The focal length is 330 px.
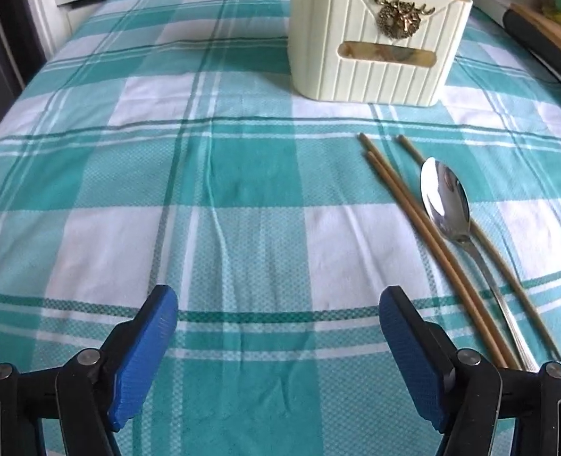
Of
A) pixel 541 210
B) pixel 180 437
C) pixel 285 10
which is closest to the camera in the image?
pixel 180 437

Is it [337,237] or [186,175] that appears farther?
[186,175]

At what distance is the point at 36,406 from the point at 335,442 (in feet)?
0.463

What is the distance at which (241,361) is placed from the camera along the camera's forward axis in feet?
0.554

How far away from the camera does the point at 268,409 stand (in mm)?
154

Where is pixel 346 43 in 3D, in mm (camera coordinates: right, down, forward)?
(58, -157, 245)

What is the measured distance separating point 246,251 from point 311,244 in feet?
0.137

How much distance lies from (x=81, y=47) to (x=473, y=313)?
1.866 feet

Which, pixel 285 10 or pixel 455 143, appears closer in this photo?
pixel 455 143

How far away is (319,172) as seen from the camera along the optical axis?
246 millimetres

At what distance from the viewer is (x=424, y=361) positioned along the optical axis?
7.7cm

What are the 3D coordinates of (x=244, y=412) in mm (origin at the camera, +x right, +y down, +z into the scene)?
(-18, 97, 153)

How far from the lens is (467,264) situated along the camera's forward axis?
0.674ft

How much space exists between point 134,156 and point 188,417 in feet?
0.657

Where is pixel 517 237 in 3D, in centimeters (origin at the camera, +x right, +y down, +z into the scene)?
(19.6, 1.1, 22.1)

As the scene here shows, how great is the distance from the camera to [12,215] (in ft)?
0.685

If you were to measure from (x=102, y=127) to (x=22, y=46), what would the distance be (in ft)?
1.995

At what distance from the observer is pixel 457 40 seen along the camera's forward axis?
0.235 m

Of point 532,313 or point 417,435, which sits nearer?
point 417,435

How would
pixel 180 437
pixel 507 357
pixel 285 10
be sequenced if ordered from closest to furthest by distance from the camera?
pixel 180 437
pixel 507 357
pixel 285 10

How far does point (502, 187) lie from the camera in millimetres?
250

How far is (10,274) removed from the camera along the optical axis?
0.181 metres

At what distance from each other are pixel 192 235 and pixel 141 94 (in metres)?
0.186
